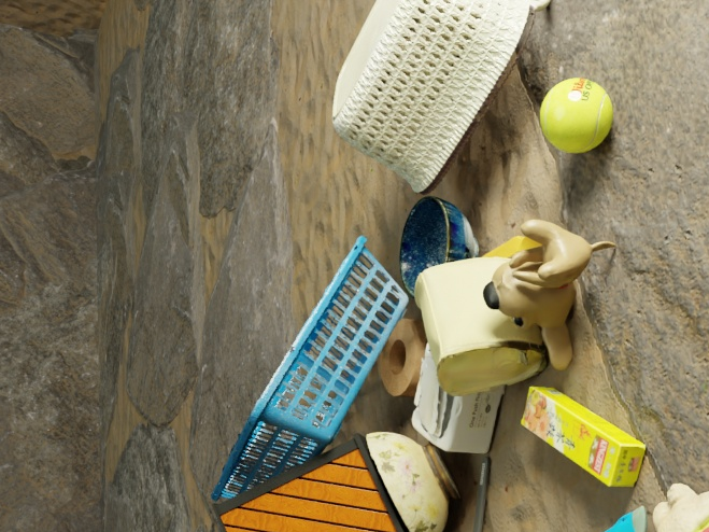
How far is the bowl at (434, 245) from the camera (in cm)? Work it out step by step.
Edges: (400, 270), (471, 229)
Actual span ≈ 9.1 cm
Span in pixels = √((471 − 400)² + (270 − 229)²) = 82 px
Focal length ≈ 990 px
Depth = focal length × actual span / span in pixels = 990 × 9.1 / 82 = 109.9 cm
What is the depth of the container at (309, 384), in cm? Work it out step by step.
Edges: (370, 251), (216, 501)
Actual span ≈ 35.5 cm
Span in pixels = √((370 − 216)² + (501 − 251)²) = 294 px
Depth = focal length × actual span / span in pixels = 990 × 35.5 / 294 = 119.5 cm
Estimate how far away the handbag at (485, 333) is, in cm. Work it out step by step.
Edges: (461, 259), (498, 387)
Actual span ≈ 13.1 cm
Span in pixels = √((498 − 461)² + (387 − 259)²) = 133 px
Depth = focal length × actual span / span in pixels = 990 × 13.1 / 133 = 97.5 cm
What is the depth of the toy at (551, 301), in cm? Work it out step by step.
Edges: (604, 241), (555, 369)
Actual span ≈ 12.5 cm
Span in pixels = √((604 − 555)² + (369 − 241)²) = 137 px
Depth = focal length × actual span / span in pixels = 990 × 12.5 / 137 = 90.3 cm
